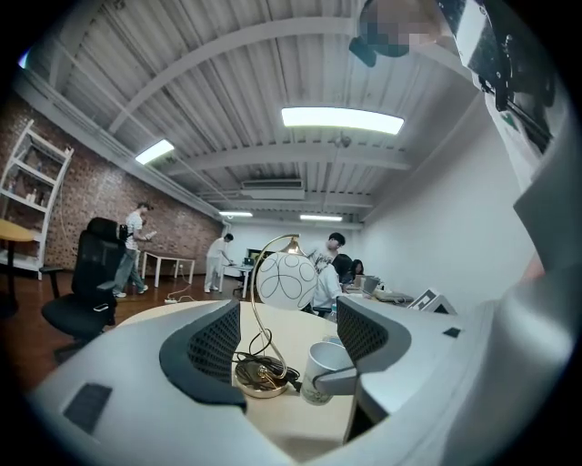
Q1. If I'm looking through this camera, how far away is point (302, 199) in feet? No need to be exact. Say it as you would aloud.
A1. thirteen feet

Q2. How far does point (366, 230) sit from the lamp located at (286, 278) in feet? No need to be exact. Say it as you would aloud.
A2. sixteen feet

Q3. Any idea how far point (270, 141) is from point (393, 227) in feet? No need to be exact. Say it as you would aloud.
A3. ten feet

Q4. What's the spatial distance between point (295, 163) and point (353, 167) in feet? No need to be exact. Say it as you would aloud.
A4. four feet

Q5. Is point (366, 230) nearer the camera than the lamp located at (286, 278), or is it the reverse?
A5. the lamp located at (286, 278)

